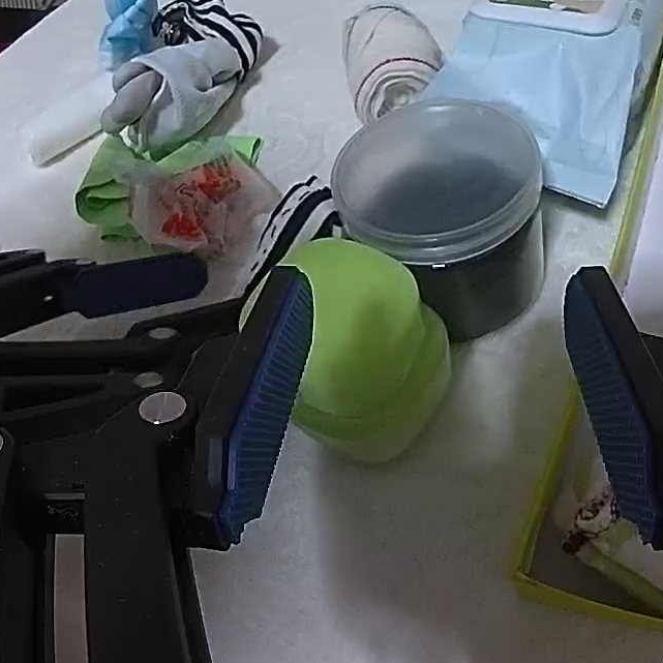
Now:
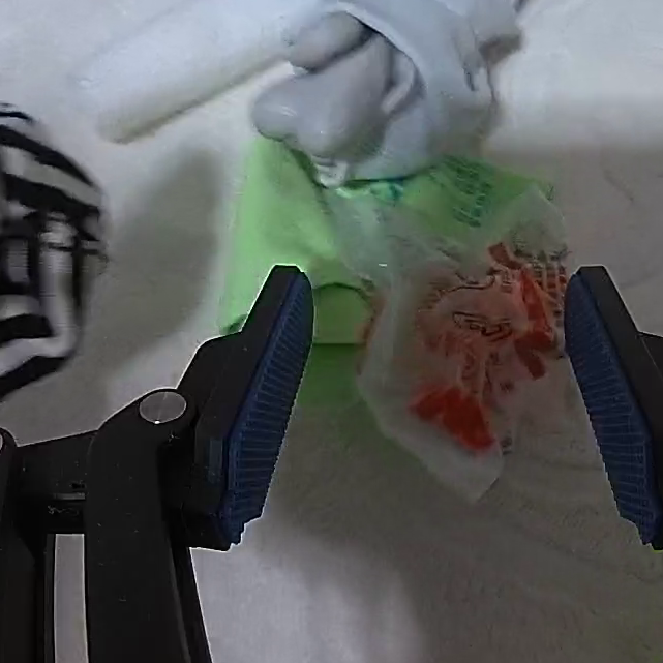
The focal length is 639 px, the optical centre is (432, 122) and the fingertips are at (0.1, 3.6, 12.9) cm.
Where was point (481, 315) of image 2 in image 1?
[183, 183]
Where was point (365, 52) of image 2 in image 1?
[141, 76]
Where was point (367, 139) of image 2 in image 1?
[148, 122]
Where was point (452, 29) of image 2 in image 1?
[191, 63]
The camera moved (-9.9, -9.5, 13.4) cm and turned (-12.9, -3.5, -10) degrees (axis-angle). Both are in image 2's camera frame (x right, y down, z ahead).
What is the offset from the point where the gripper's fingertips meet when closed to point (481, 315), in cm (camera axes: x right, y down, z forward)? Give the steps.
Same point in image 1: (183, 183)
Lens distortion: significant, but it mostly cancels in the depth
Corrected for the turn = (183, 183) rotated by (12.9, 3.5, 10) degrees = (230, -1)
Shift in y = -1 - 315 = -316 px
Pixels from centre = -1 - 122 = -123 px
Depth = (focal length * move down - pixels from centre * move ahead) / shift = (639 * (-9.5) - (-123) * 13.4) / (-316) = (-6070.5 - (-1648.2)) / (-316) = -4422.3 / (-316) = 14.0 cm
Right of the camera ~ 1.1 cm
Down from the camera ~ 4.4 cm
From the fingertips = (right, down, depth) - fingertips = (1.1, 4.4, 14.0) - (0.1, 3.6, 12.9) = (1.0, 0.8, 1.1) cm
Between the fingers? maybe
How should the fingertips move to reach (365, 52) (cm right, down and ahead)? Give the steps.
Same point in image 1: (141, 76)
Lens distortion: too large to triangulate
Depth ~ 15.2 cm
Right of the camera = (x - centre x) * depth / focal length = (365 - 432) * 15.2 / 639 = -1.6 cm
Down from the camera = (y - centre y) * depth / focal length = (52 - 122) * 15.2 / 639 = -1.7 cm
From the fingertips = (right, down, depth) - fingertips = (-1.6, -1.7, 15.2) - (0.1, 3.6, 12.9) = (-1.7, -5.3, 2.3) cm
Between the fingers? no
